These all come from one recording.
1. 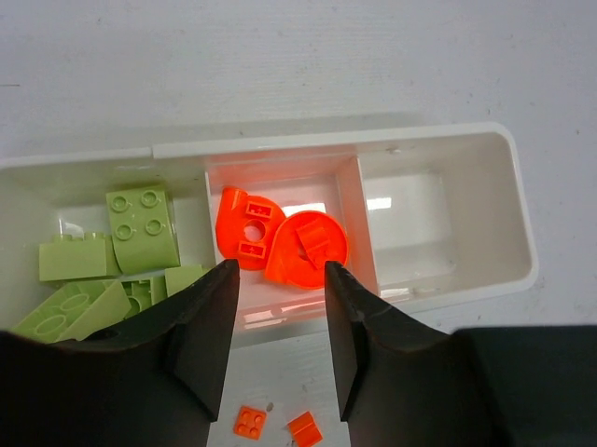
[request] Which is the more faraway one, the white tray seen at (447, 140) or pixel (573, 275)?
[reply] pixel (573, 275)
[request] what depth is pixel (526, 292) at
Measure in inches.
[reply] 10.8 inches
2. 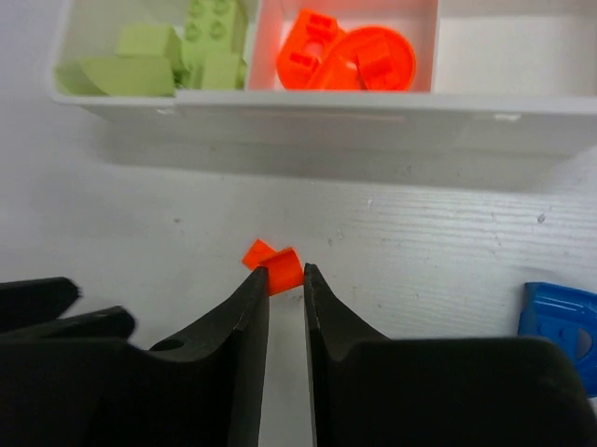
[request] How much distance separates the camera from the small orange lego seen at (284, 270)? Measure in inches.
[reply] 5.8 inches
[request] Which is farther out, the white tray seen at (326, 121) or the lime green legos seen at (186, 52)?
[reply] the lime green legos
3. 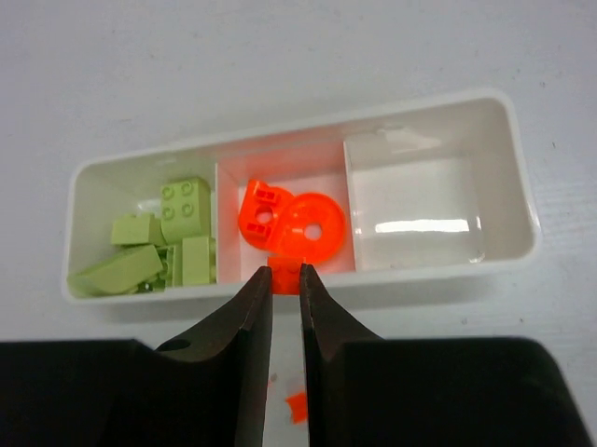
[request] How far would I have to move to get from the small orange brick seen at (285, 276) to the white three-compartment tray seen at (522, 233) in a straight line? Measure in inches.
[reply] 4.8 inches
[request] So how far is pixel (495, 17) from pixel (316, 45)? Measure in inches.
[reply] 5.3 inches
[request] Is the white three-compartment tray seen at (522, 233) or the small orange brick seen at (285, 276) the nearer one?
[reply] the small orange brick
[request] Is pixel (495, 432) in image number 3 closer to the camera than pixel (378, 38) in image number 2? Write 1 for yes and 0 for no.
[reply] 1
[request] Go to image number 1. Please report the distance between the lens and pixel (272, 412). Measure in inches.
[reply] 9.0 inches
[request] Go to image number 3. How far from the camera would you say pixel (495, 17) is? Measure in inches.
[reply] 10.5 inches
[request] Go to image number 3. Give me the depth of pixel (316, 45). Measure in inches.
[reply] 11.7 inches
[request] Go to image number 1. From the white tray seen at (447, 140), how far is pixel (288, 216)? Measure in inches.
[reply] 4.2 inches
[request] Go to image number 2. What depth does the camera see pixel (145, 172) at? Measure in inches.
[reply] 9.1 inches
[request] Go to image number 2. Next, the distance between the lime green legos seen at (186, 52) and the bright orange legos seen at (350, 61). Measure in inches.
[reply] 3.8 inches
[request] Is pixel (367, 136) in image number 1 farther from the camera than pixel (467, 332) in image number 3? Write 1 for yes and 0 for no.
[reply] 0
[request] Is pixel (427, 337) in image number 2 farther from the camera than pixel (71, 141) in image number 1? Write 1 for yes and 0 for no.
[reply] 0
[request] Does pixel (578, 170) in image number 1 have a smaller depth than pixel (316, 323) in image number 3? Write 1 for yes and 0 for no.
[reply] 0
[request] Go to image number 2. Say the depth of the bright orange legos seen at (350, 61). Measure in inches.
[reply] 7.5 inches
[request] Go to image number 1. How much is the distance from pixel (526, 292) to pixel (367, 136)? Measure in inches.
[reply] 7.3 inches
